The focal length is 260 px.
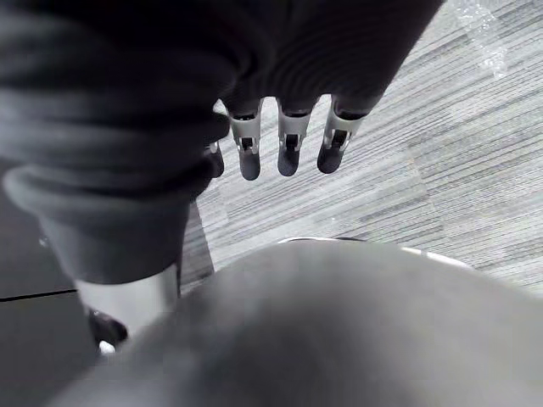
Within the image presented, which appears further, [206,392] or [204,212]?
[204,212]

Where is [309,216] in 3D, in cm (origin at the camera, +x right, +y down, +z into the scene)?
(10.2, 0.6, 59.4)

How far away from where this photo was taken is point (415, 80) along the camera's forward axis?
506 mm

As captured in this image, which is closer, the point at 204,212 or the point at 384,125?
the point at 384,125

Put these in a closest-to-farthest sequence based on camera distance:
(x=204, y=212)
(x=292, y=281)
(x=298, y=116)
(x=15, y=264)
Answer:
(x=292, y=281) → (x=298, y=116) → (x=15, y=264) → (x=204, y=212)

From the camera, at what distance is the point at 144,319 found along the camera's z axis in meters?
0.07

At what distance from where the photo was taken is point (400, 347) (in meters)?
0.09

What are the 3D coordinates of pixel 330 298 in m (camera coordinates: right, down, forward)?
(0.026, 0.034, 0.102)

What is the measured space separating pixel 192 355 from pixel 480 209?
56.0 cm

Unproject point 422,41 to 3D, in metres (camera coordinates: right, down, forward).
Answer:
(0.311, -0.343, 0.502)

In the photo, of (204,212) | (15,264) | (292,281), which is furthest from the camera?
(204,212)

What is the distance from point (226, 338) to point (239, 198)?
60.4cm

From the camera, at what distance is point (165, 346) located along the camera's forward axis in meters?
0.07

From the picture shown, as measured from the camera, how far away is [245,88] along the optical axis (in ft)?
0.24

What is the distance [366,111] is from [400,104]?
50.3cm

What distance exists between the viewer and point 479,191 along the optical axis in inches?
17.92

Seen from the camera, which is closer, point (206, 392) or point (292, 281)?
point (206, 392)

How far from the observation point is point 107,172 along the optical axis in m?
0.05

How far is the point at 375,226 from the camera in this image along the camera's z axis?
0.53 m

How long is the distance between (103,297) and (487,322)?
146 millimetres

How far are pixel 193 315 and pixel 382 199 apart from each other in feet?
1.71

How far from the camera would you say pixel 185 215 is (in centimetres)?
6.5

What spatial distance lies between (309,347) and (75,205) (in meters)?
0.07
